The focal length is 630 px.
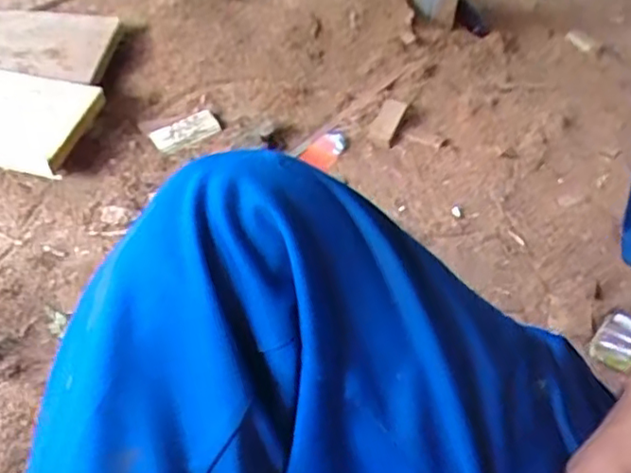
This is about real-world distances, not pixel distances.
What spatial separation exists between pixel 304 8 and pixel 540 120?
0.618m

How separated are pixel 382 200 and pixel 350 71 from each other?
0.411m

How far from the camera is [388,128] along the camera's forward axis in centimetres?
130.6

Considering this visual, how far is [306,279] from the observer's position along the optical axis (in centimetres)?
30.3

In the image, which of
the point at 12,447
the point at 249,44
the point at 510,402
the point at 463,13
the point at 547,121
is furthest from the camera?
the point at 463,13

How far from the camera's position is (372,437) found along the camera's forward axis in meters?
0.325

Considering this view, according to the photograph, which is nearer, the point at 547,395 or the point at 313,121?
the point at 547,395

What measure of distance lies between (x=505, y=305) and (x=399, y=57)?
0.758 metres

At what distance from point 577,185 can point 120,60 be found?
933mm

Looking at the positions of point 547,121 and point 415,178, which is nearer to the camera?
point 415,178

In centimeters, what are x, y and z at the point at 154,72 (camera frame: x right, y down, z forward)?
(-32.5, -33.2, 126.7)

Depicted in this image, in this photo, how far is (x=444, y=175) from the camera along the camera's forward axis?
4.042 feet

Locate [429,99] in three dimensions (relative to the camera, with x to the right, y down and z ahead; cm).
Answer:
(25.6, -30.9, 141.8)

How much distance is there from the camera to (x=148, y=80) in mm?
1272

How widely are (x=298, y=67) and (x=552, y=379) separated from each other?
1117 mm

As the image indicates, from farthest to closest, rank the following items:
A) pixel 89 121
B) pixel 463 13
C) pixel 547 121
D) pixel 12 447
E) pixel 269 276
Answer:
1. pixel 463 13
2. pixel 547 121
3. pixel 89 121
4. pixel 12 447
5. pixel 269 276

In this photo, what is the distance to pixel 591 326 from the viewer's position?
0.902 metres

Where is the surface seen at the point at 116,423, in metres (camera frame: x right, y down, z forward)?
(-0.090, 0.084, 0.283)

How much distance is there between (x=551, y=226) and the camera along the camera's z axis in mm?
1150

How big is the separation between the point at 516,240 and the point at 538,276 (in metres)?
0.092

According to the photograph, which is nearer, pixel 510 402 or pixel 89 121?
pixel 510 402

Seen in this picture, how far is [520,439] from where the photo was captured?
0.352 m

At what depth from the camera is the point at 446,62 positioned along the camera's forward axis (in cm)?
158.0
